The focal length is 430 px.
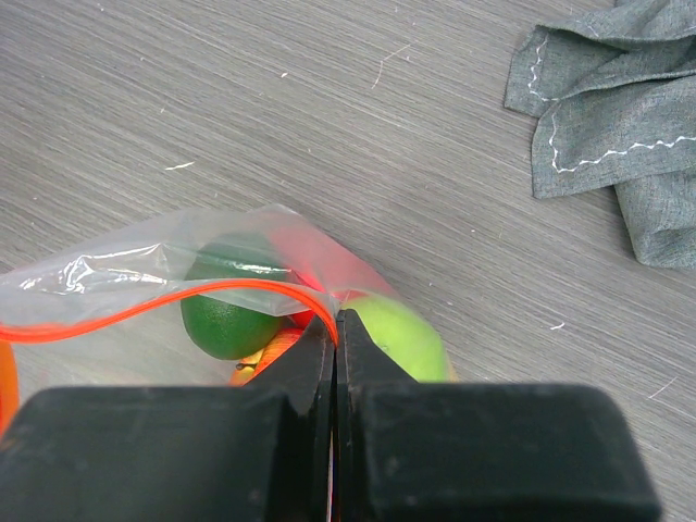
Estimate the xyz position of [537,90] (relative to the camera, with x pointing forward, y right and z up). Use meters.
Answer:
(0.370, 0.171, 0.153)

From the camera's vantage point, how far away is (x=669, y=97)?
31.5 centimetres

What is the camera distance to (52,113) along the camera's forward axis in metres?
0.376

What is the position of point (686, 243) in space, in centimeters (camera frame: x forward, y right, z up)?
(32.1, 26.2, 1.7)

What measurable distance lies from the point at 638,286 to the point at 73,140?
0.495 meters

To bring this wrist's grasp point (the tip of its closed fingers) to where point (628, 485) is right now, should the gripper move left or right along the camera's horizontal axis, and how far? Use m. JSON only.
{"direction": "right", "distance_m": 0.022}

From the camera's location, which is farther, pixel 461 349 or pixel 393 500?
pixel 461 349

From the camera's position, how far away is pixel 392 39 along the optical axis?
0.383 m

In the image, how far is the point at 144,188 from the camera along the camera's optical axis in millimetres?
364

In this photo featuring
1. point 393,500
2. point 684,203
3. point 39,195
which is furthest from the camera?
point 39,195

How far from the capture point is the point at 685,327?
33.8cm

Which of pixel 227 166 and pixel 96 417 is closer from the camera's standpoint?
pixel 96 417

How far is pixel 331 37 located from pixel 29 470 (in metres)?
0.418

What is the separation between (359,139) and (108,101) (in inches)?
8.94

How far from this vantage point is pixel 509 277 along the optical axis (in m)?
0.347

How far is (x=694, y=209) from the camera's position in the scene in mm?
312

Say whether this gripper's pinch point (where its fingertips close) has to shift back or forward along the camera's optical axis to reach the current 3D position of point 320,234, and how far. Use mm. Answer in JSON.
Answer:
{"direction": "forward", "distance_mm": 204}

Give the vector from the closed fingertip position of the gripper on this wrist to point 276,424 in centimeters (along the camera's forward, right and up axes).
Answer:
(-11.0, -0.4, 0.3)

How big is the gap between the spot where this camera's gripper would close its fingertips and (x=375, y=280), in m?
0.195

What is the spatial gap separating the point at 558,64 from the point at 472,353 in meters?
0.264

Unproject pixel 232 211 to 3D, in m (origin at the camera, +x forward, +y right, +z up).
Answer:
(0.359, -0.092, 0.046)

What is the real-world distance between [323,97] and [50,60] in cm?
25.3

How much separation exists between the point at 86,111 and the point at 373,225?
0.902ft

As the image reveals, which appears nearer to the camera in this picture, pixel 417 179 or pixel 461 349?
pixel 461 349

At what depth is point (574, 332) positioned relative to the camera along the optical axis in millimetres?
339

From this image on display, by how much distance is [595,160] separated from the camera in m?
0.334

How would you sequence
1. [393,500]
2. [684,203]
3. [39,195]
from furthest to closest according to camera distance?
1. [39,195]
2. [684,203]
3. [393,500]
